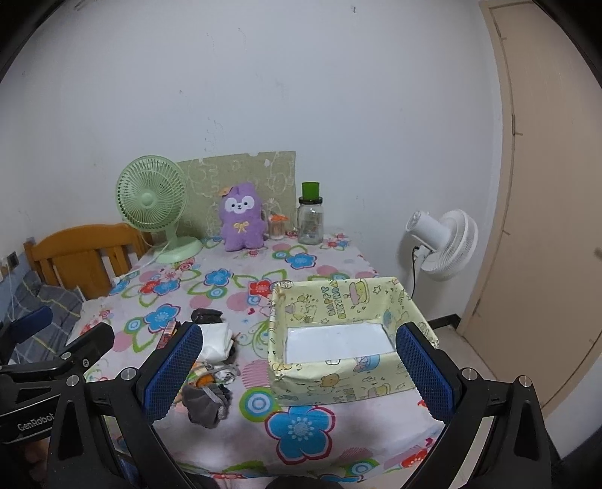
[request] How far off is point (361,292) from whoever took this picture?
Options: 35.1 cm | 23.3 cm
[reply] 35.1 cm
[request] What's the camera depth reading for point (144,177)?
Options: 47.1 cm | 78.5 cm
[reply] 47.1 cm
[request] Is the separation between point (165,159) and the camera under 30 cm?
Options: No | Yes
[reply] No
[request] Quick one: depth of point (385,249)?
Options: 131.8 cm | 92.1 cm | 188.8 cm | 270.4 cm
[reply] 92.1 cm
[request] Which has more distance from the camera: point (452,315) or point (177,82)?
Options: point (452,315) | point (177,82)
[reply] point (452,315)
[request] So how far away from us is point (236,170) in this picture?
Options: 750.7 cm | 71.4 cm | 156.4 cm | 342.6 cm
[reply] 71.4 cm
